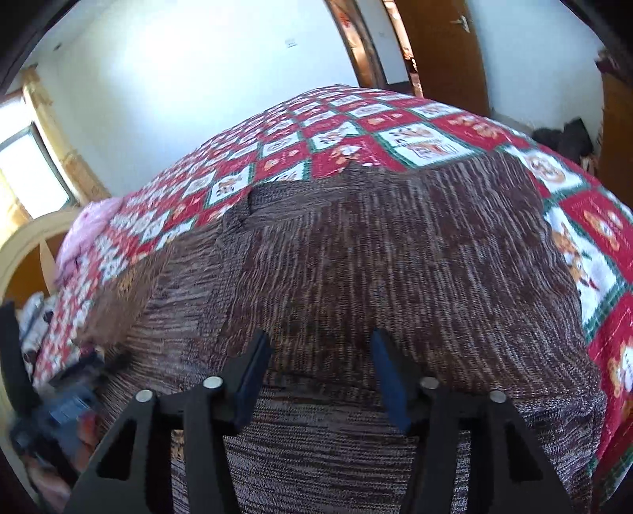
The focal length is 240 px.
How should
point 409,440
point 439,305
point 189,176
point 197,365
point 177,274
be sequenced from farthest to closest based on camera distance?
1. point 189,176
2. point 177,274
3. point 197,365
4. point 439,305
5. point 409,440

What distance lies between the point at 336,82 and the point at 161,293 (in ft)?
7.338

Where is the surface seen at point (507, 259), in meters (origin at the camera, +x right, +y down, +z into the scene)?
(0.102, -0.007, 0.102)

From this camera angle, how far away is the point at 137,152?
1606 mm

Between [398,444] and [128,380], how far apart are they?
23.4 cm

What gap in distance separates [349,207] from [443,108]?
0.326m

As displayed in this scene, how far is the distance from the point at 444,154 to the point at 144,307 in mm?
371

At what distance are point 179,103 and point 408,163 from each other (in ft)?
7.380

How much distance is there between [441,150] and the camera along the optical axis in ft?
0.708

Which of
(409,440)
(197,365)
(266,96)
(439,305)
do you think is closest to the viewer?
(409,440)

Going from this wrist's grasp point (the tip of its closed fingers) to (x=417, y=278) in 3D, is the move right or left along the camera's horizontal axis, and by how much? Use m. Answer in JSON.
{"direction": "right", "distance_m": 0.053}

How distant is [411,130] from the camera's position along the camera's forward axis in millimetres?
275

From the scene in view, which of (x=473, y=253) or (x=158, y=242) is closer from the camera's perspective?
(x=473, y=253)

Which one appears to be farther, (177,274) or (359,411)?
(177,274)

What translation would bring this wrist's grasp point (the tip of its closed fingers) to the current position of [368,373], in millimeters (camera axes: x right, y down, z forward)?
(23, 12, -21)

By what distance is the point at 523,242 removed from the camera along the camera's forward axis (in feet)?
0.328

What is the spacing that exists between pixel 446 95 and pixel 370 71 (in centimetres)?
181.5

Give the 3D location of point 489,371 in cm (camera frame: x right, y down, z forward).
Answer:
(7.5, 4.3, 8.1)

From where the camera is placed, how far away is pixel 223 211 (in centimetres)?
31.5

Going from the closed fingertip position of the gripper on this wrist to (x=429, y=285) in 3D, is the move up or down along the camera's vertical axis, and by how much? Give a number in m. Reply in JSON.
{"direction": "up", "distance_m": 0.030}

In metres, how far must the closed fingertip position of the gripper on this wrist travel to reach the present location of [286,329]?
0.024

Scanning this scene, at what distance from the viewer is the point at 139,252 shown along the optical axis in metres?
0.358

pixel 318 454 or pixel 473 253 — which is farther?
pixel 473 253

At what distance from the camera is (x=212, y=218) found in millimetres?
316

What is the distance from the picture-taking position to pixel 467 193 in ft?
0.442

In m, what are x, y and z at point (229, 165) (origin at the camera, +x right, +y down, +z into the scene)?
(-0.186, -0.223, 0.449)

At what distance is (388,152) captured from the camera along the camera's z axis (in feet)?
0.813
